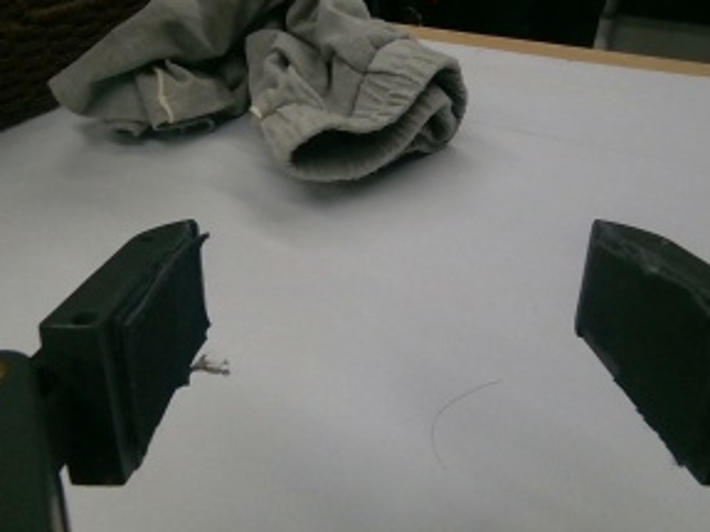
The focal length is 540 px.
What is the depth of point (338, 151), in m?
0.295
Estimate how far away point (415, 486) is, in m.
0.167
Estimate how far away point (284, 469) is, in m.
0.174
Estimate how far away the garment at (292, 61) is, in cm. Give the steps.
Real size ≈ 22.3 cm
Edge pixels: (130, 19), (464, 107)
Apparent size = √((464 − 130)² + (107 − 19)²) = 345 px
Depth = focal length × real size / apparent size = 540 × 22.3 / 345 = 34.9 cm
